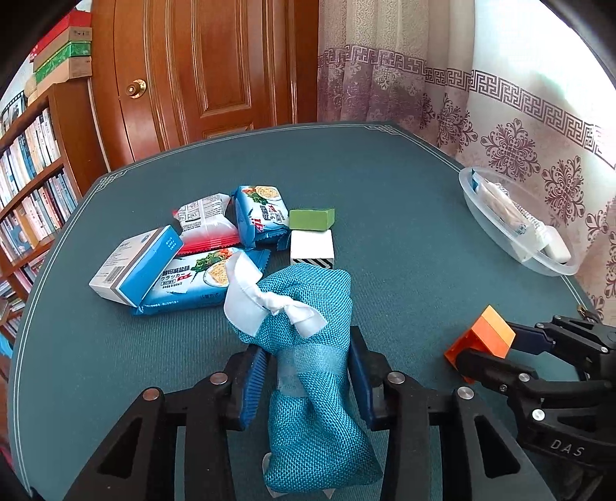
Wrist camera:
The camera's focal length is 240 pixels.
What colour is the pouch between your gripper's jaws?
The pouch is teal blue.
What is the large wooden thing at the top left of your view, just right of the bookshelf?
A door
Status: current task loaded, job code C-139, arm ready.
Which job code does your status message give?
C-139
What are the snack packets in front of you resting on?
A dark green-blue tabletop
When you look at this picture and think about how far things are from the camera, which would you say is nearer, the desk near 404,231 or the point at 410,400?
the point at 410,400
Tell me if the point at 483,190 is beyond 9.4 centimetres from the camera.
yes
distance from camera to the point at 236,142?
40 centimetres
Say which is nearer to the lens: the point at 428,202 or the point at 145,334.
the point at 145,334
